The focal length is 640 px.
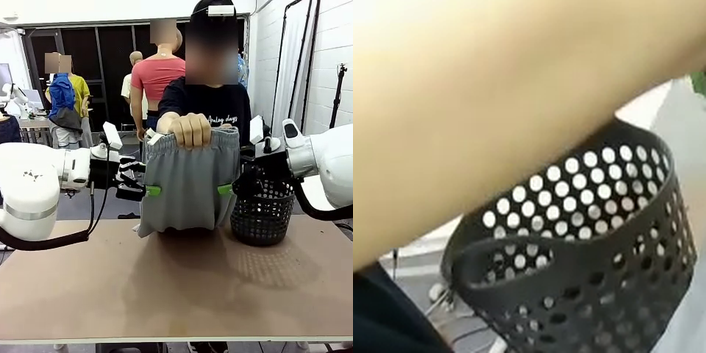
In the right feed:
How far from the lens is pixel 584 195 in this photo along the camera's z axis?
2.311 ft

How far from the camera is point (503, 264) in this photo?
2.149ft

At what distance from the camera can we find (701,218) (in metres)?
0.797

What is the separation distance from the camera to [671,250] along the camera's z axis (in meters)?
0.554

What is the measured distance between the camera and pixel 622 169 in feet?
2.200

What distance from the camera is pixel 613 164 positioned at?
677 millimetres

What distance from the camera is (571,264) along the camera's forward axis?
0.489 metres

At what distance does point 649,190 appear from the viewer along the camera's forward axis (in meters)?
0.651

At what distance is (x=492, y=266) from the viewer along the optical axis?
645mm
